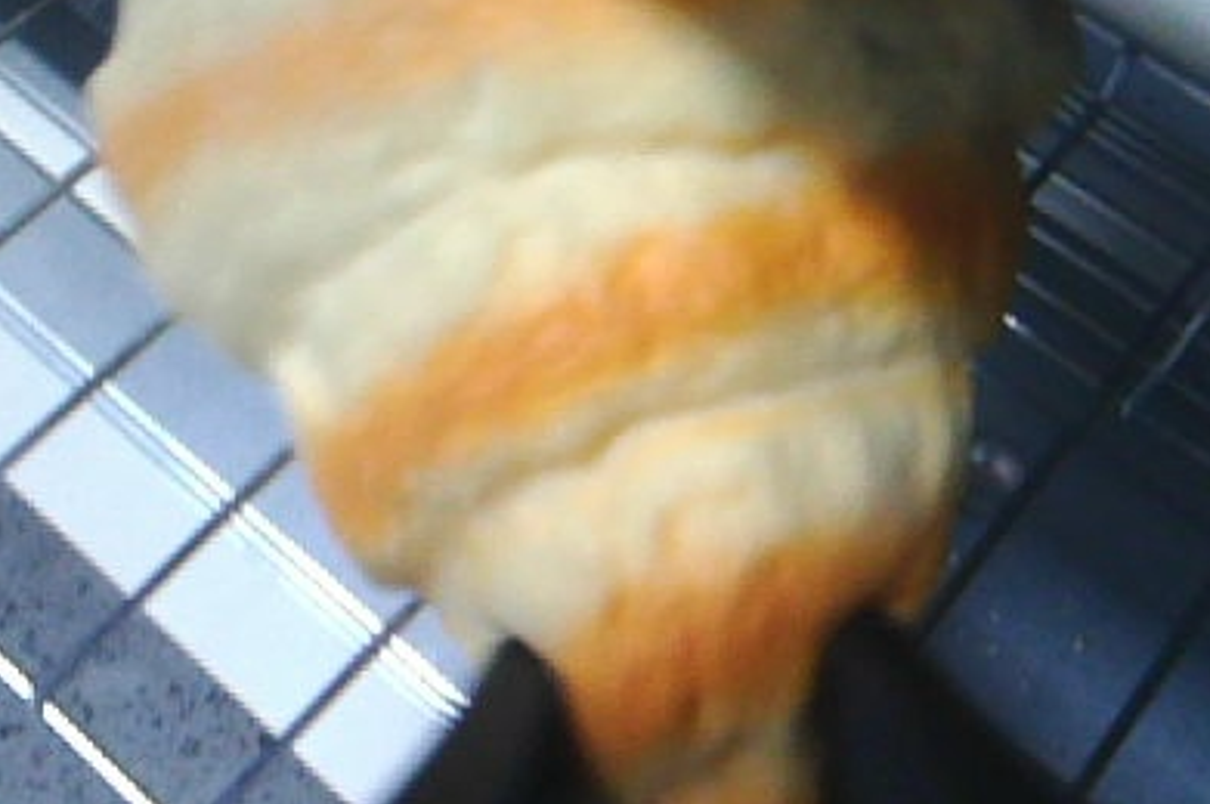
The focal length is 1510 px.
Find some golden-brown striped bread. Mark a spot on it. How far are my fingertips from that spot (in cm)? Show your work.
Where the fingertips would meet: at (711, 740), depth ≈ 11.7 cm
Golden-brown striped bread: at (549, 106), depth ≈ 11.4 cm
Ahead = object depth − fingertip depth = 11.4 − 11.7 = -0.3 cm
Right of the fingertips ≈ -1.2 cm
Down from the fingertips ≈ -4.9 cm
Total distance = √(ahead² + right² + down²) = √((-0.3)² + (-1.2)² + (-4.9)²) = 5.1 cm
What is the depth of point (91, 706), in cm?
23.4
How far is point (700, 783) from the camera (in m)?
0.117
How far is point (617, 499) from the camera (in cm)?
11.2
